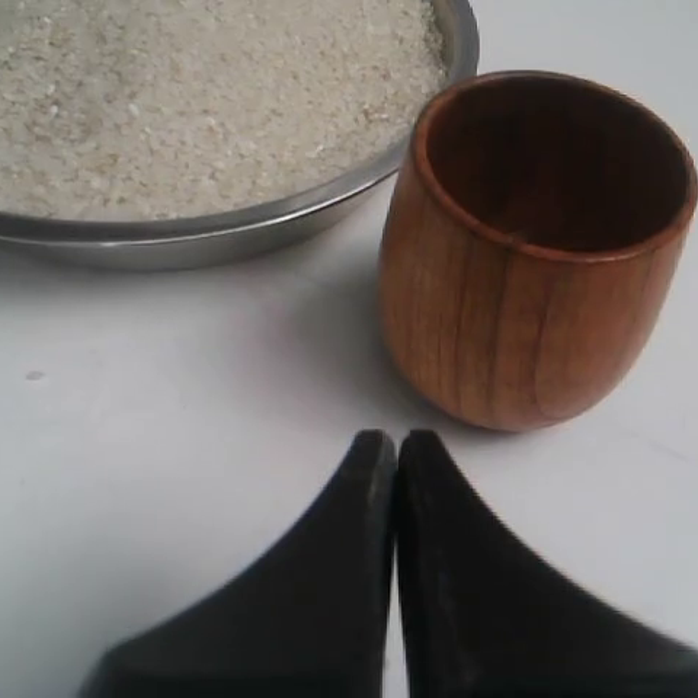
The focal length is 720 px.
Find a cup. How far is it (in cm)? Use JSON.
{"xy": [532, 306], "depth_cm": 15.5}
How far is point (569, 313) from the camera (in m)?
0.155
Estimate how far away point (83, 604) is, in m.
0.169
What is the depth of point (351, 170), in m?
0.223
